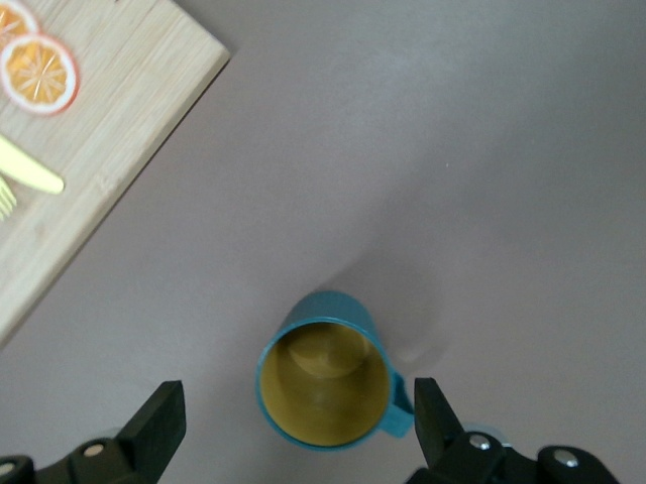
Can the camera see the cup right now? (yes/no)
yes
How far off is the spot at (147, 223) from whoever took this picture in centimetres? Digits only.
32.2
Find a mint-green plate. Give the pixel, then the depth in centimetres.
mint-green plate not visible
